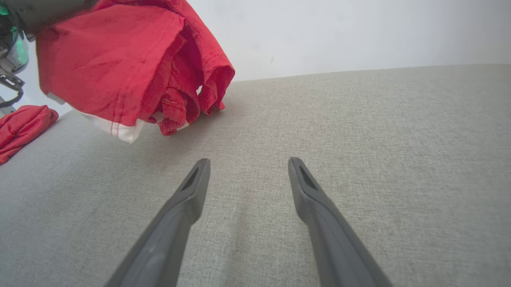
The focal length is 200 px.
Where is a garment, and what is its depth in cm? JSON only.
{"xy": [119, 63], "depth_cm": 16.3}
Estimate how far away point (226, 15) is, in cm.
47.8
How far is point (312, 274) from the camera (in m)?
0.121
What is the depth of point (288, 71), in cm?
53.2
